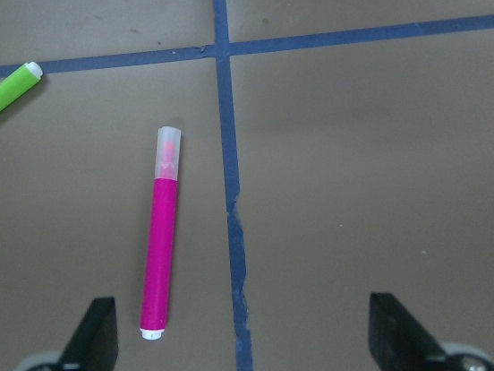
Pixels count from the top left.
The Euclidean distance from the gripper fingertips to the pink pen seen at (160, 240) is 4.4 inches.
